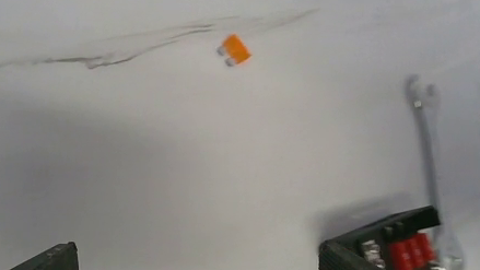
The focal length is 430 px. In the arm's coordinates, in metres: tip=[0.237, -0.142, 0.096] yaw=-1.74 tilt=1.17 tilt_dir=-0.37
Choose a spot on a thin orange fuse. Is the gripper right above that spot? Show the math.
Thin orange fuse: pixel (233, 48)
Spot straight below the gripper: (114, 268)
Gap right in the image ~ 0.074 m
Gap up in the image ~ 0.151 m
Image right, in the arm's axes = (cos(yaw), sin(yaw)) = (cos(-1.74), sin(-1.74)) = (-0.168, -0.986)
Image up, in the arm's axes = (-sin(yaw), cos(yaw)) = (0.986, -0.168)
Move = gap right * image right + gap up * image up = 0.074 * (-0.168, -0.986) + 0.151 * (0.986, -0.168) = (0.136, -0.098) m
New position = tip + move = (0.237, -0.142) + (0.136, -0.098) = (0.373, -0.240) m
Length of the move = sqrt(0.136**2 + (-0.098)**2) = 0.168 m
Lined up (within 0.02 m)? 0.168 >= 0.02, so no
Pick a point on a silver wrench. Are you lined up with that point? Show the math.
Silver wrench: pixel (422, 97)
Spot straight below the gripper: (114, 268)
Gap right in the image ~ 0.261 m
Gap up in the image ~ 0.154 m
Image right, in the arm's axes = (cos(yaw), sin(yaw)) = (cos(-1.74), sin(-1.74)) = (-0.168, -0.986)
Image up, in the arm's axes = (-sin(yaw), cos(yaw)) = (0.986, -0.168)
Move = gap right * image right + gap up * image up = 0.261 * (-0.168, -0.986) + 0.154 * (0.986, -0.168) = (0.108, -0.283) m
New position = tip + move = (0.237, -0.142) + (0.108, -0.283) = (0.345, -0.425) m
Length of the move = sqrt(0.108**2 + (-0.283)**2) = 0.303 m
Lined up (within 0.02 m)? 0.303 >= 0.02, so no
